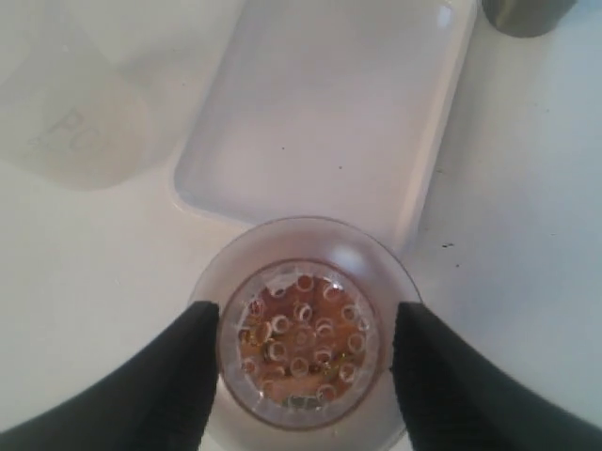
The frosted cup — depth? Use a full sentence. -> The frosted cup has a depth from the camera of 27 cm.
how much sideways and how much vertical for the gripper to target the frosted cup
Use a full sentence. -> The in-plane displacement between the gripper axis and the frosted cup amounts to 13 cm left and 2 cm up.
